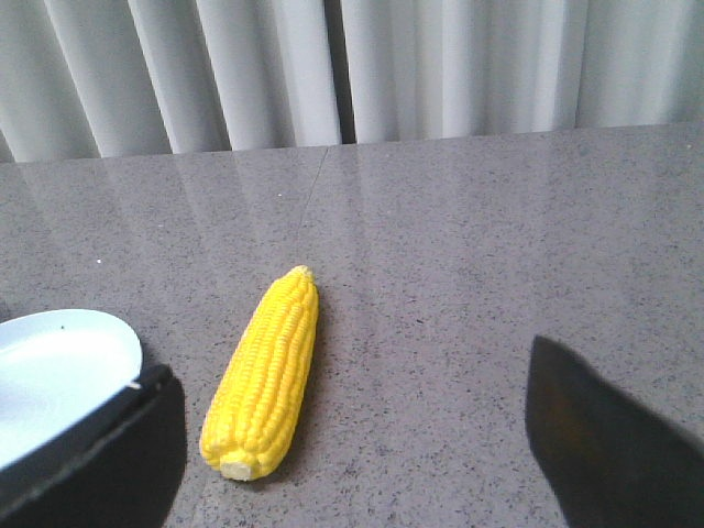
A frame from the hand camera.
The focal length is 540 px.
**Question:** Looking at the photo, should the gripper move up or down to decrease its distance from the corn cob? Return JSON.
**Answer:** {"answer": "down"}

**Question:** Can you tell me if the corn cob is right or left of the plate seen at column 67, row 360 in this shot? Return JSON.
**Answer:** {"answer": "right"}

